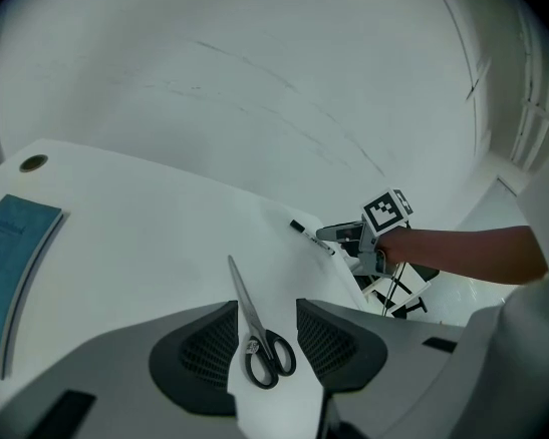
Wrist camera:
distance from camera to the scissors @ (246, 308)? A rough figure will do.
around 17 centimetres

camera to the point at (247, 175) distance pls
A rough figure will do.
around 58 centimetres

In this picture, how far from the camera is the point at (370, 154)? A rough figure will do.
around 64 centimetres

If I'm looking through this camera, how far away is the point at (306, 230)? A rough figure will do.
around 41 centimetres

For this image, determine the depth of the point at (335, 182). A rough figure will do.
around 71 centimetres

